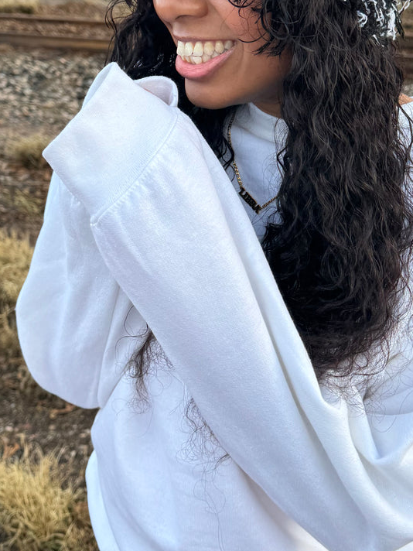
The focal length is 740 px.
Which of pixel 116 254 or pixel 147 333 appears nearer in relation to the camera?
pixel 116 254

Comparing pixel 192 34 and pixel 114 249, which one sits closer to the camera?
pixel 114 249

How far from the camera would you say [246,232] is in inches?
37.2

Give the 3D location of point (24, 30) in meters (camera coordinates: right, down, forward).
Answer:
(-2.70, -3.61, 10.67)

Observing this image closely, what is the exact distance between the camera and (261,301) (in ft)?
3.18

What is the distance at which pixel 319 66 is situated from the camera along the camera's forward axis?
3.44 feet

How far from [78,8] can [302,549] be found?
14395mm

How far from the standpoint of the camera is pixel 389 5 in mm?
1108

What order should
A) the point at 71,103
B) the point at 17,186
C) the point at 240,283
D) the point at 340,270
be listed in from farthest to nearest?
the point at 71,103 → the point at 17,186 → the point at 340,270 → the point at 240,283

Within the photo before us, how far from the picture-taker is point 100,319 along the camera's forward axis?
3.93 feet

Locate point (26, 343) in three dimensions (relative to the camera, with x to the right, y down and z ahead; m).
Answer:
(-0.32, 0.12, 1.35)

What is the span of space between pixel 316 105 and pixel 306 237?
200 mm

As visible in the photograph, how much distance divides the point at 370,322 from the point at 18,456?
2462mm

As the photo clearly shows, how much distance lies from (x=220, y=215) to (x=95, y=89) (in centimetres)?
23

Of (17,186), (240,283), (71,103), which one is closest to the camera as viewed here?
(240,283)

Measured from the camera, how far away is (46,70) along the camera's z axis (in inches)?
329

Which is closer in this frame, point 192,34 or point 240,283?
point 240,283

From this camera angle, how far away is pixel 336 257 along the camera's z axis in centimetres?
109

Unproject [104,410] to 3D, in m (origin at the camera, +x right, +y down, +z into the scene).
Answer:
(-0.18, 0.24, 1.40)

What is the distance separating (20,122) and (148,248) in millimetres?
6347

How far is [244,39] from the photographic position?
1.09 m

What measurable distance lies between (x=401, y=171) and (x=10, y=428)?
2.65m

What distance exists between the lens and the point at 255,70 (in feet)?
3.73
